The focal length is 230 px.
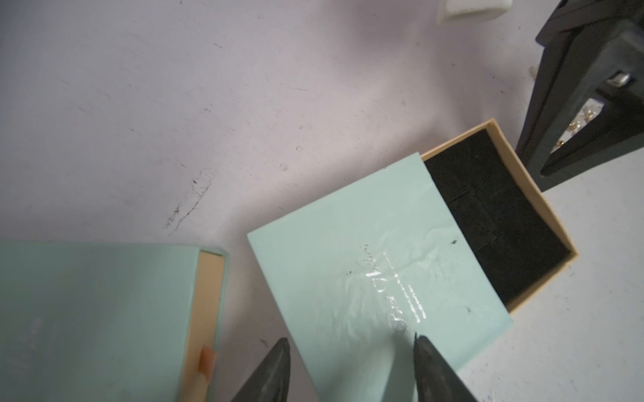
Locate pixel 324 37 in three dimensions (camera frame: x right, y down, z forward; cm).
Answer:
(-0.6, -11.6, 16.3)

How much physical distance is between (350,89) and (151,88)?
12.6cm

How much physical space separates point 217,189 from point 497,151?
0.167 m

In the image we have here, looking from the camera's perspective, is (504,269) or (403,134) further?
(403,134)

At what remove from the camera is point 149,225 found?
12.1 centimetres

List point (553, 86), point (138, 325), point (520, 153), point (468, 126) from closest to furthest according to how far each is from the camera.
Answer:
point (138, 325), point (553, 86), point (520, 153), point (468, 126)

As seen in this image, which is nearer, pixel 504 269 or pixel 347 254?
pixel 347 254

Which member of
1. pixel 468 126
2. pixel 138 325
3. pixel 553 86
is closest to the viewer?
pixel 138 325

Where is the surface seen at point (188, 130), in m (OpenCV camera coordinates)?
(-0.087, -0.044, 0.136)

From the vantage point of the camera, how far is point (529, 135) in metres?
0.133

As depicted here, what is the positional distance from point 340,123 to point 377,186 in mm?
61

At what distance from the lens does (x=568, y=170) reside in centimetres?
12.9

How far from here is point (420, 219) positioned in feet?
0.361

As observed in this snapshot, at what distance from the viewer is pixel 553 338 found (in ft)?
0.467

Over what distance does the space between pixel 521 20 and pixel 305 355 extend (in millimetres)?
294

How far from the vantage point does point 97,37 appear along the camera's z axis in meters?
0.140

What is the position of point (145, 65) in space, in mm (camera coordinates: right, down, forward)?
(-117, -84, 141)

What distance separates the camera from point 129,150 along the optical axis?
12.8cm

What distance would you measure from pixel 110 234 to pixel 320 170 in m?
0.117

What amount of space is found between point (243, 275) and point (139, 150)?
0.091 m

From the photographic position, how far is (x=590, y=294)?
15.3 centimetres

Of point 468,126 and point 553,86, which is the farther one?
point 468,126

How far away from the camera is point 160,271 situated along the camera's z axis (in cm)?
8.5
